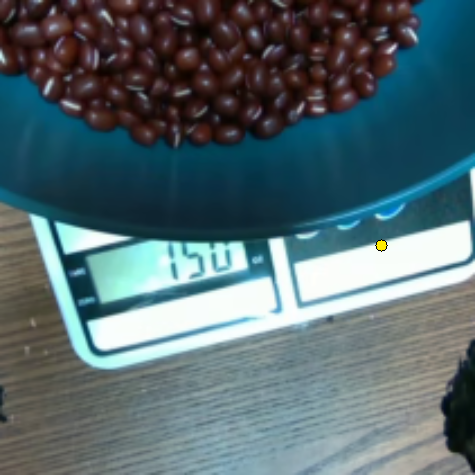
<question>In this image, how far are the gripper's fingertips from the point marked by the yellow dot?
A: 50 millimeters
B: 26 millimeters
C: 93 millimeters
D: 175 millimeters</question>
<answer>C: 93 millimeters</answer>
